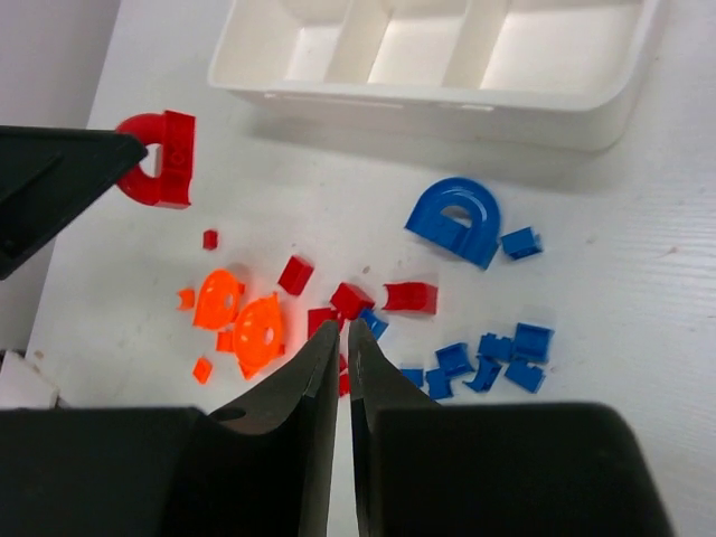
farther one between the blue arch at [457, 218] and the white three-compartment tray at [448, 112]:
the blue arch
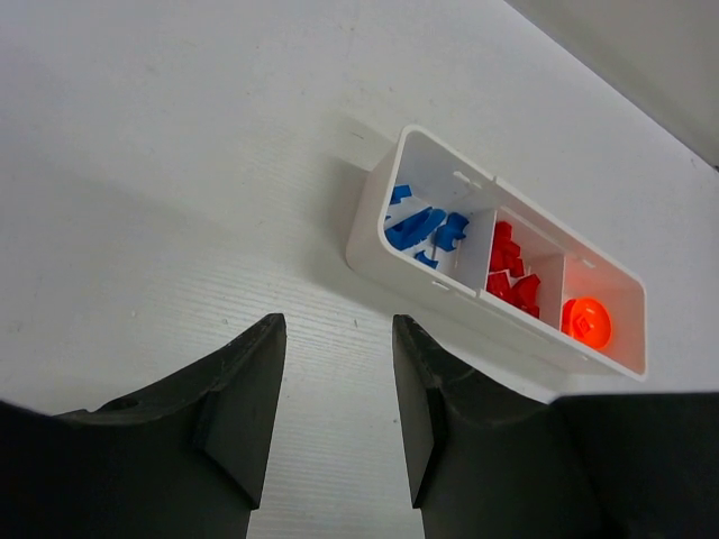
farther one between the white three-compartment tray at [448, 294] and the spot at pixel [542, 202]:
the spot at pixel [542, 202]
